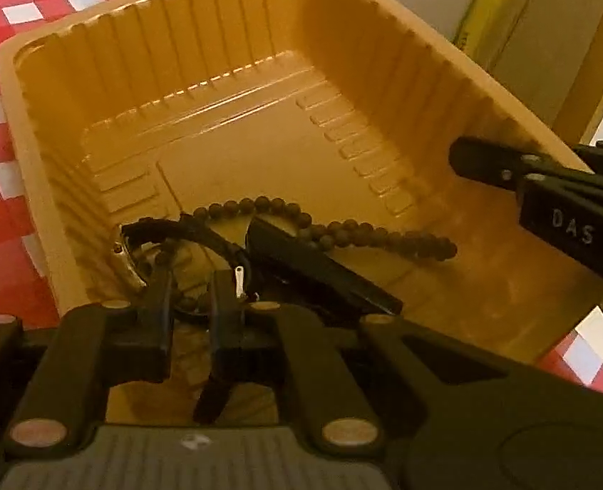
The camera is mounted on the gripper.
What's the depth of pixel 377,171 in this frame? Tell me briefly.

Pixel 377,171 is at a depth of 29.4 cm.

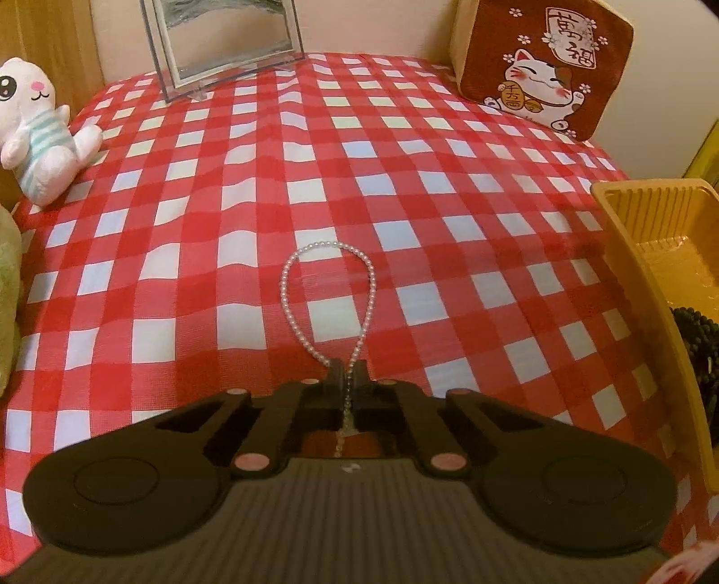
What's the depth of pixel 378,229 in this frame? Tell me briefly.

Pixel 378,229 is at a depth of 23.1 cm.

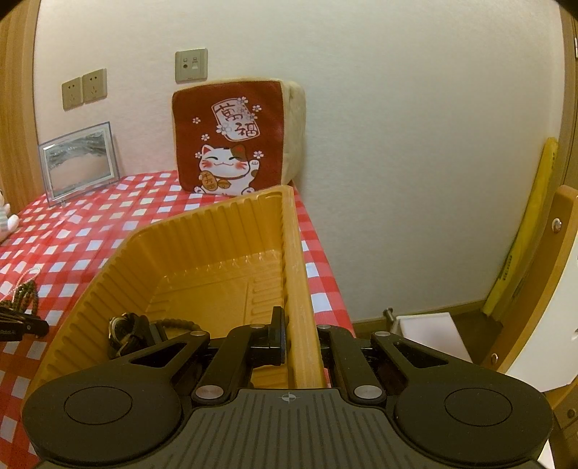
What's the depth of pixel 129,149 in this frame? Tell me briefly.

Pixel 129,149 is at a depth of 62.1 cm.

